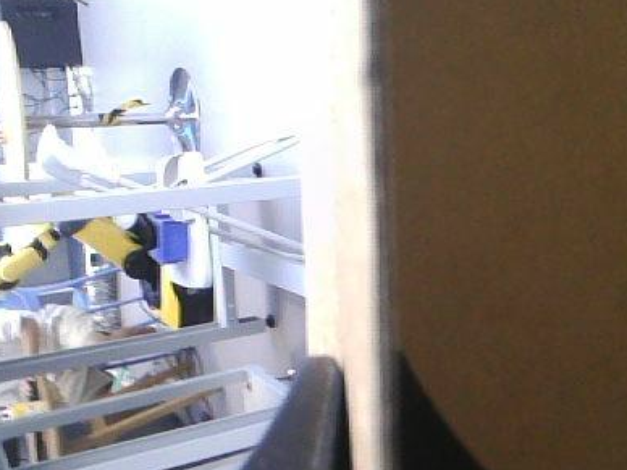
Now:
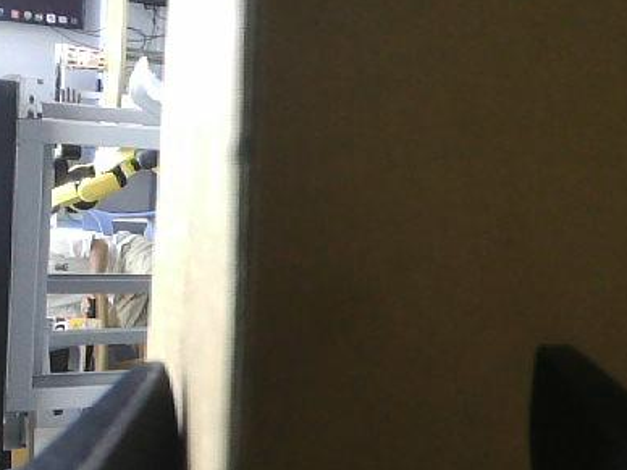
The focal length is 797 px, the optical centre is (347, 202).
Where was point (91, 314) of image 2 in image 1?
[33, 397]
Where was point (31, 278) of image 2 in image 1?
out of view
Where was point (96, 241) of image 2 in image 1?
[25, 320]
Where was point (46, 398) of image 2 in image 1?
out of view
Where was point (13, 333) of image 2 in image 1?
out of view
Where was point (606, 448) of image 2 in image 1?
on the gripper
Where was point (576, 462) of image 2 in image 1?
on the gripper
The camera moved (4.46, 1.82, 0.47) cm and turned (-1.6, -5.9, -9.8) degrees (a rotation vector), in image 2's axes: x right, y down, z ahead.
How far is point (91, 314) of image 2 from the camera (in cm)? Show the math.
Match in image 1: (33, 397)
Lens distortion: small
Corrected for the turn = (33, 397) rotated by (1.6, 5.9, 9.8) degrees = (100, 320)
Parallax in x = 100 − 91 = 9 px, too small to triangulate
Depth ≈ 317.9 cm
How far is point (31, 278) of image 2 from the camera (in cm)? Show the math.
Match in image 1: out of view, so can't triangulate
Depth ≈ 146.6 cm
